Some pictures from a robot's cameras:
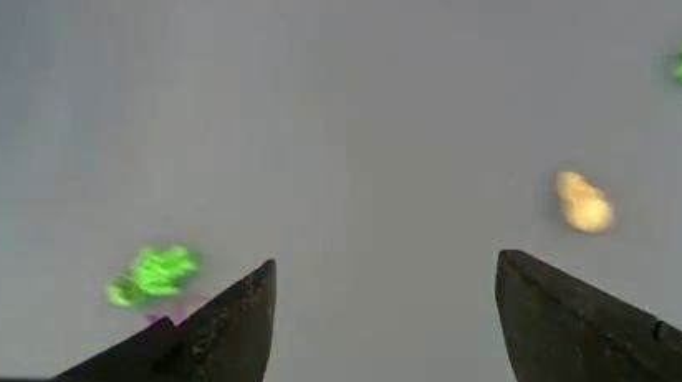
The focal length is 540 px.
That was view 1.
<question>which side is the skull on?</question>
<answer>Right</answer>
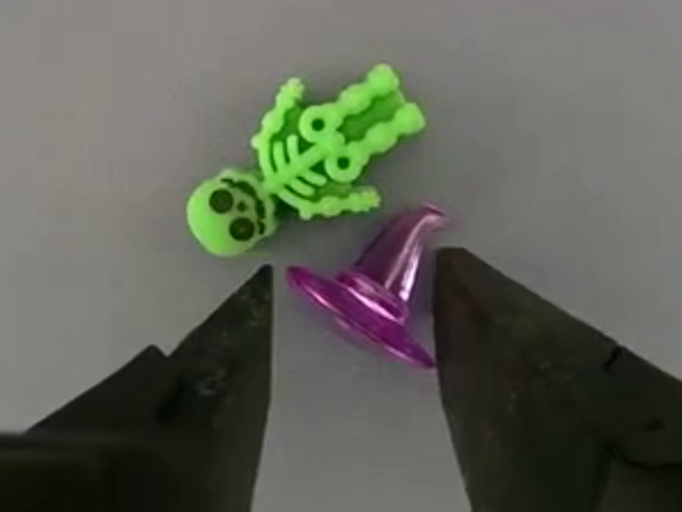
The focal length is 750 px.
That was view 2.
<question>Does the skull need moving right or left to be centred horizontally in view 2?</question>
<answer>Right</answer>
